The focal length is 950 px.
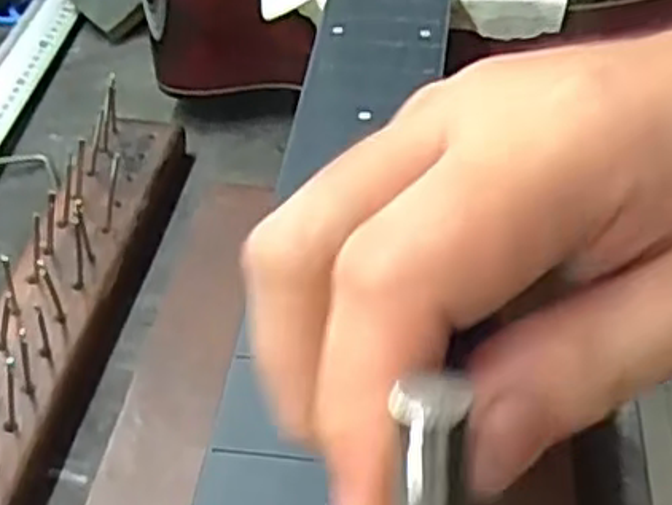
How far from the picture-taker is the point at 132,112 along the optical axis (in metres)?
0.588

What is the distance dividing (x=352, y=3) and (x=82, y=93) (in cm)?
26.0

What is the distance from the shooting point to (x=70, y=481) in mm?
381

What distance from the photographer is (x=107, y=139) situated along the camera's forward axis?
0.518 m

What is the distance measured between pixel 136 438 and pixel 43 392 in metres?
0.056

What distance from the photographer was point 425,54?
1.230ft

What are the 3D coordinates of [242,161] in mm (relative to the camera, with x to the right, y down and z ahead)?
(-55, -53, 552)

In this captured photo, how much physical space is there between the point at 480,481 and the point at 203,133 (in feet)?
1.381

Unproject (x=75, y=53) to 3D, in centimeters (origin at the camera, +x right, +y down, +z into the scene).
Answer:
(-18.0, -13.7, 63.7)

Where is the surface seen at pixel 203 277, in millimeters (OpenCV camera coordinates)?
(-63, 12, 444)

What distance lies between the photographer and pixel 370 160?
18.1 centimetres

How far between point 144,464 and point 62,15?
0.409 metres

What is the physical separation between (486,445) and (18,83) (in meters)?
0.494

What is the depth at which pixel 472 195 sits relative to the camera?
167mm

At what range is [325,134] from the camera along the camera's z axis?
0.336m

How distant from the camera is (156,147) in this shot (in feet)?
1.674

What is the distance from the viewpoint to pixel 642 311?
18.4 centimetres
